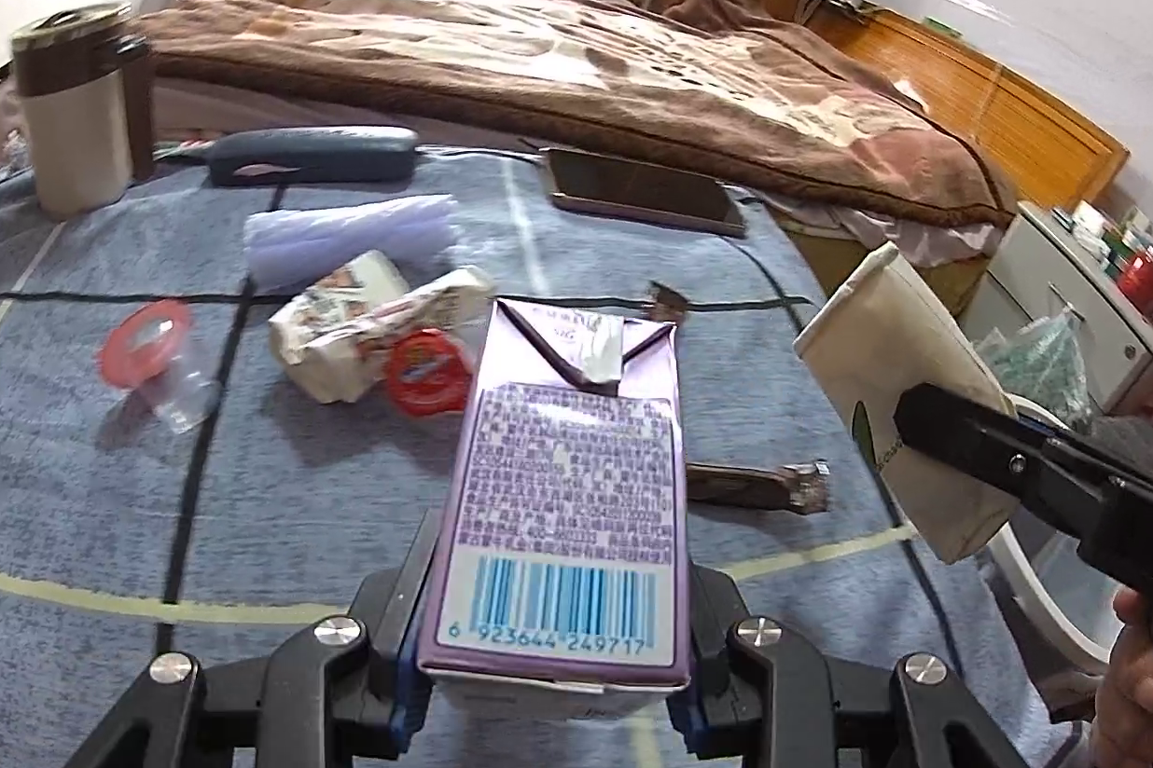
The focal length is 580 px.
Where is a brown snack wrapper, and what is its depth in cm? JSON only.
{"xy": [759, 484], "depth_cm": 22.2}
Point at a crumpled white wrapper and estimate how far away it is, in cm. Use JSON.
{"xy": [358, 328], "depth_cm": 20.4}
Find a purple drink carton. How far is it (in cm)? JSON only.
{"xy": [573, 479], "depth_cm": 8.5}
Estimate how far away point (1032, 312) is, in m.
0.751
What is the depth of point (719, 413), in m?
0.268
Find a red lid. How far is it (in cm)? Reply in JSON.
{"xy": [423, 375], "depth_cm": 22.2}
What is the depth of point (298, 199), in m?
0.323
